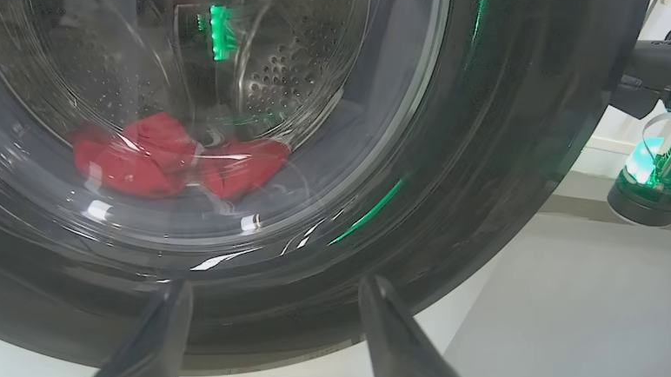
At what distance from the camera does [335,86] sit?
318 millimetres

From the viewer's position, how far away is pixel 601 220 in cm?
137.7

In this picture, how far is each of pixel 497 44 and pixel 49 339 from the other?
0.347 m

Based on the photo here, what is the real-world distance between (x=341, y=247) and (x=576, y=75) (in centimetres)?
17.2

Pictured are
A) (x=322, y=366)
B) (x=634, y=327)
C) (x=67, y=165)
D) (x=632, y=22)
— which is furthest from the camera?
(x=634, y=327)

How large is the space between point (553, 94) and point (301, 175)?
17.1 cm

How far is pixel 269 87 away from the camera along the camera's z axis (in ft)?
1.068

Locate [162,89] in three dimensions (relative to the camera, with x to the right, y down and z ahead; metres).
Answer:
(-0.131, -0.076, 0.315)

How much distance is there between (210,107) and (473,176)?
198 millimetres

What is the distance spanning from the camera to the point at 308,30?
30.3cm

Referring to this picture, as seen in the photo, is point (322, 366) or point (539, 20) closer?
point (539, 20)

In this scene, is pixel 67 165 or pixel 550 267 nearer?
pixel 67 165

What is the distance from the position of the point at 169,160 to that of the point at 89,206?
0.237ft

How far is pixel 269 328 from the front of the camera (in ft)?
1.001

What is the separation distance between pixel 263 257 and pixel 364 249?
7.4 centimetres

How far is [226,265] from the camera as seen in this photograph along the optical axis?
1.009 ft

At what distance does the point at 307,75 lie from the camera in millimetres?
320

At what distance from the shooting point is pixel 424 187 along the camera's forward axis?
292 millimetres

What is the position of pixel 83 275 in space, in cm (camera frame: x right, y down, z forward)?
(-17.7, 6.2, 27.4)

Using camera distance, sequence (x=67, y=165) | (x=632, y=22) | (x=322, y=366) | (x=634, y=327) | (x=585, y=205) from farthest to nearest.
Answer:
(x=585, y=205), (x=634, y=327), (x=322, y=366), (x=67, y=165), (x=632, y=22)

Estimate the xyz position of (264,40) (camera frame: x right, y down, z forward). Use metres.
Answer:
(-0.051, -0.106, 0.308)

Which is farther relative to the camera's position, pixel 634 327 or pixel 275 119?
pixel 634 327

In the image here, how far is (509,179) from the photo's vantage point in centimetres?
27.9
